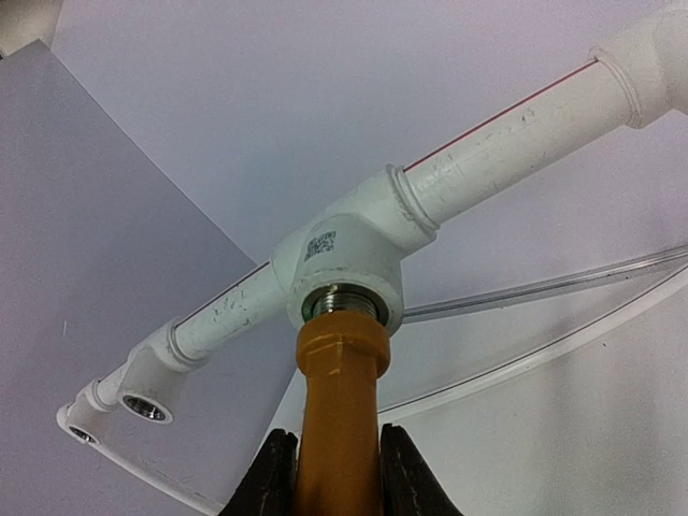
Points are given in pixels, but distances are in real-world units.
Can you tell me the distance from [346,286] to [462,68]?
0.37 meters

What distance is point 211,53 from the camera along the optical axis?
1.541ft

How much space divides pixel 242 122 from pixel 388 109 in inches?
9.49

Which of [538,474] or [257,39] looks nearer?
[538,474]

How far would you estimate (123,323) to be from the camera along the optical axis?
23.78 inches

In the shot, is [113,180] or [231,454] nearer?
[113,180]

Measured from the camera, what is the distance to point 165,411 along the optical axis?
185 millimetres

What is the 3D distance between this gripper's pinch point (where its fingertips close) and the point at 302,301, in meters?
0.05

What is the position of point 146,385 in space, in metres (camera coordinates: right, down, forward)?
(-0.107, 0.072, 0.183)

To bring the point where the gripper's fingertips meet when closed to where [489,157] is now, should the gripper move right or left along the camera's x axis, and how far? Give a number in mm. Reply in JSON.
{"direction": "right", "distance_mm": 48}

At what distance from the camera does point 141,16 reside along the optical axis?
44.9cm

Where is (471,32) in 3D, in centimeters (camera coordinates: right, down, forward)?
(14.7, -24.6, 33.4)

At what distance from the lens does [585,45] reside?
28.5 centimetres

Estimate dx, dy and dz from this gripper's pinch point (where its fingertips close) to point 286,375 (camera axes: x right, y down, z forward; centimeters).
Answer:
(-12.1, 22.7, 75.5)

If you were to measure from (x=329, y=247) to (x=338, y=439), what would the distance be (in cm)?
6.3

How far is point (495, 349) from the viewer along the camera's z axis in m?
0.52

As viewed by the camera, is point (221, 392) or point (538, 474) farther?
point (221, 392)

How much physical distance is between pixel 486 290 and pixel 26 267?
0.82 metres

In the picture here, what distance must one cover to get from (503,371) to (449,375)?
96 mm

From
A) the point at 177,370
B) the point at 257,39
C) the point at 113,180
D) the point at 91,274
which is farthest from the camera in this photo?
the point at 113,180

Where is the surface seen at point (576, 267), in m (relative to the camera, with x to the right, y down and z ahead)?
(0.378, 0.013, 0.499)

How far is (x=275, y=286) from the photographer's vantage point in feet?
0.50

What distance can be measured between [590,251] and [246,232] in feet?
2.13

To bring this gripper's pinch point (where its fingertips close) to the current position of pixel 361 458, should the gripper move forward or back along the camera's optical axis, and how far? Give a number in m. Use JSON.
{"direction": "back", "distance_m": 0.019}

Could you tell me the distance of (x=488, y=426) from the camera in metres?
0.43

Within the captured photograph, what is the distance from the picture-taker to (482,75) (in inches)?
14.41

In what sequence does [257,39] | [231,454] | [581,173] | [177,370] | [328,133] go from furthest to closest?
[231,454], [328,133], [257,39], [581,173], [177,370]
